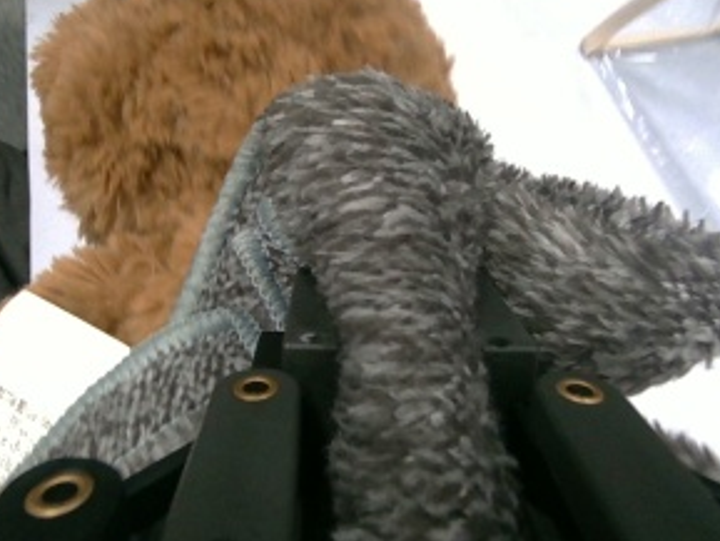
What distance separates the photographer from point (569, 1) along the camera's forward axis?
35.8cm

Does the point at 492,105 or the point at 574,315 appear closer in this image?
the point at 574,315

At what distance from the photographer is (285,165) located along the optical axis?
9.9 cm

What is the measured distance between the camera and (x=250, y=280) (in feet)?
0.34

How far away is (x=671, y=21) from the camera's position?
35.5 centimetres

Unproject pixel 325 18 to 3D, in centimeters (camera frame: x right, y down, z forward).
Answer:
(-1.1, -7.6, 16.2)

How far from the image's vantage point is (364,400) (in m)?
0.07

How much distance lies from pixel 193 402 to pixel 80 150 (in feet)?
0.35

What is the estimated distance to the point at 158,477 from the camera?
0.215ft

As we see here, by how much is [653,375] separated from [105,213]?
0.15m

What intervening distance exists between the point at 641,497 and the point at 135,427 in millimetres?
75

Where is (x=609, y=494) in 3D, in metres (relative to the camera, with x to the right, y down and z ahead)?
(0.025, 0.022, 0.055)

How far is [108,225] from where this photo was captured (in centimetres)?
16.6

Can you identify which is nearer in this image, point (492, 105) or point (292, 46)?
point (292, 46)

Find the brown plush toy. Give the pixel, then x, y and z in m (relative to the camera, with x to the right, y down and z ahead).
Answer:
(178, 123), at (-0.055, -0.044, 0.160)

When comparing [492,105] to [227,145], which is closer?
[227,145]

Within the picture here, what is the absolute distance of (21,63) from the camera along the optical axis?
3.703 feet

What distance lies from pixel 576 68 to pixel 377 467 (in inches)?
12.77
